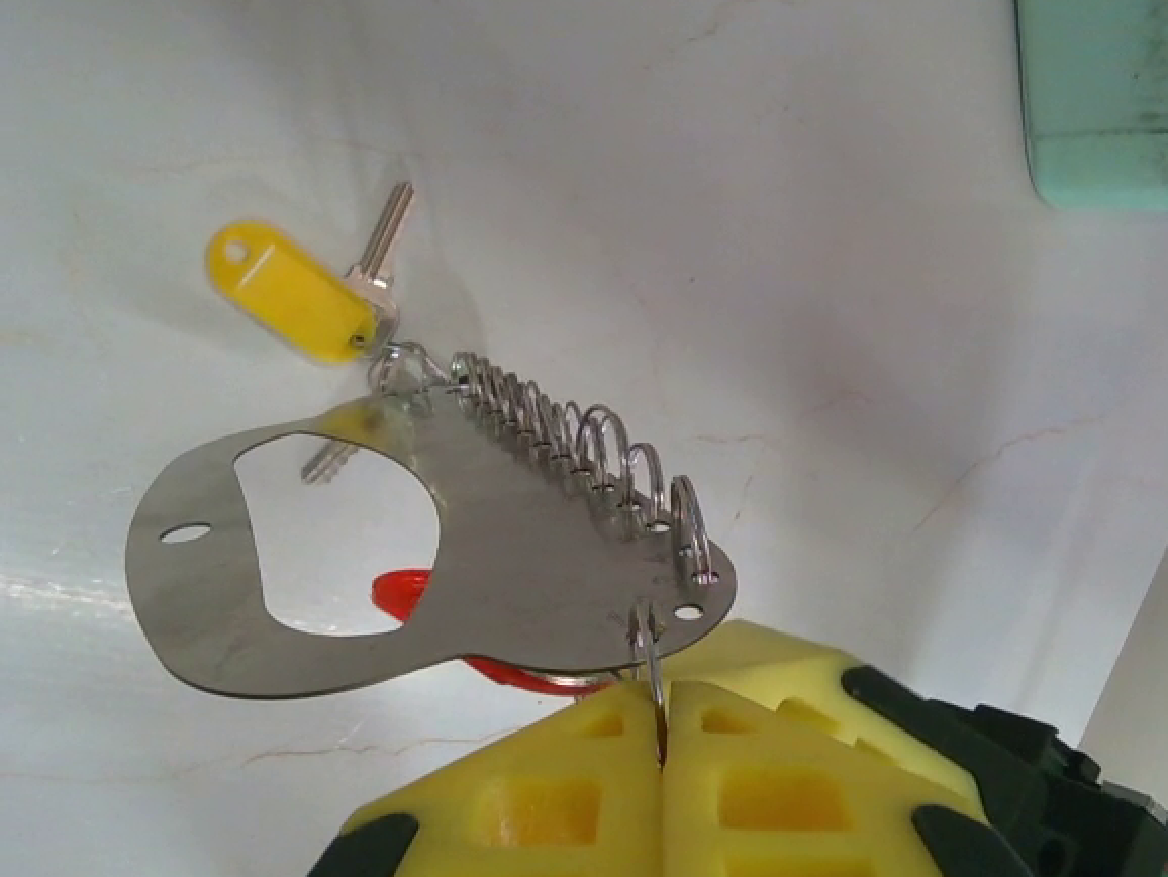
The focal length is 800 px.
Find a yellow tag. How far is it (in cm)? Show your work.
Position in the image: (257, 265)
Edges: (266, 324), (315, 260)
Span in the image = sqrt((315 - 266)^2 + (324 - 260)^2) = 81 px
Actual span: about 2.2 cm
Distance from the camera = focal length * actual span / span in the image = 800 * 2.2 / 81 = 21.7 cm
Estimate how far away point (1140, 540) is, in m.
0.58
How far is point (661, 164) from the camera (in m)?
0.28
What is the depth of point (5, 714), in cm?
20.9
